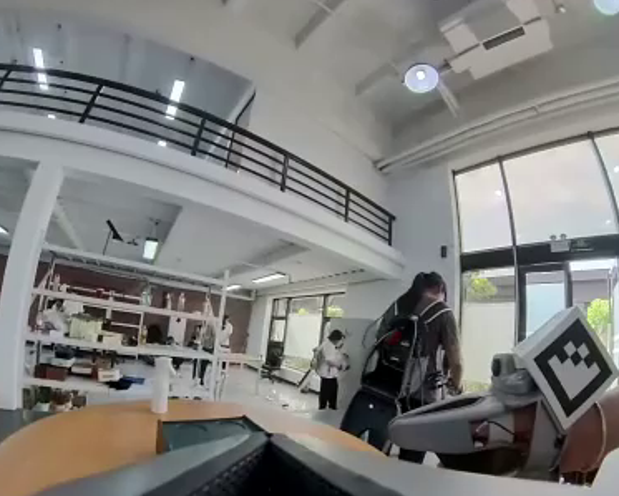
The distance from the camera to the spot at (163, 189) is 2.31 metres.
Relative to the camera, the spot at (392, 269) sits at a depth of 4.50 metres.
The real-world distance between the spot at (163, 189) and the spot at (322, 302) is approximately 4.70 metres.
